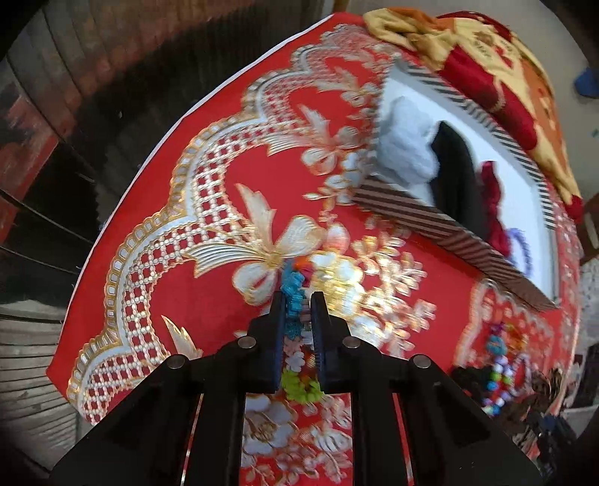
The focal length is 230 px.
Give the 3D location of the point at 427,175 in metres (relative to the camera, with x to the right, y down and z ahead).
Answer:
(0.098, -0.052, 0.148)

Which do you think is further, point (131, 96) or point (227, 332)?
point (131, 96)

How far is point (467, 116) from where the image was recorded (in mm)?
222

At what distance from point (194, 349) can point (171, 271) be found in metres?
0.052

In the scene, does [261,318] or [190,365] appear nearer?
[190,365]

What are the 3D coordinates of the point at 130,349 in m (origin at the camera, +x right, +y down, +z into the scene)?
(-0.114, 0.072, 0.115)

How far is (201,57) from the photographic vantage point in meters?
0.241

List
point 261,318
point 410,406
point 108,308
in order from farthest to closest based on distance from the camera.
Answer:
point 108,308
point 261,318
point 410,406

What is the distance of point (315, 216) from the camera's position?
0.159 meters

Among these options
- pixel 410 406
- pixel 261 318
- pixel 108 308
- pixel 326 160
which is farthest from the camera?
pixel 326 160

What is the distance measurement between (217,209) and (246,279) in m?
0.052

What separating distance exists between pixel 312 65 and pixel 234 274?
0.254 meters

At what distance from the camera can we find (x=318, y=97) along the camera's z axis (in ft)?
0.647

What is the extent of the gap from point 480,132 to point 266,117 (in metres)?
0.307

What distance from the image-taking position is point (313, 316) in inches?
4.18

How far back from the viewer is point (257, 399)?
12.0cm

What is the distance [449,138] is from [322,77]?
6.03 inches

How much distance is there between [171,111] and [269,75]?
0.557ft

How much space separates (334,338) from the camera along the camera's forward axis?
8.5 centimetres

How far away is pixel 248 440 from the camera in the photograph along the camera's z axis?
11.0 centimetres

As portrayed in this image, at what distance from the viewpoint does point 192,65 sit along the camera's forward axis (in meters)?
0.238

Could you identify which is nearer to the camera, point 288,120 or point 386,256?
point 386,256

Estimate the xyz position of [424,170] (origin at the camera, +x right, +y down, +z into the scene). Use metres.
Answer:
(0.094, -0.055, 0.145)
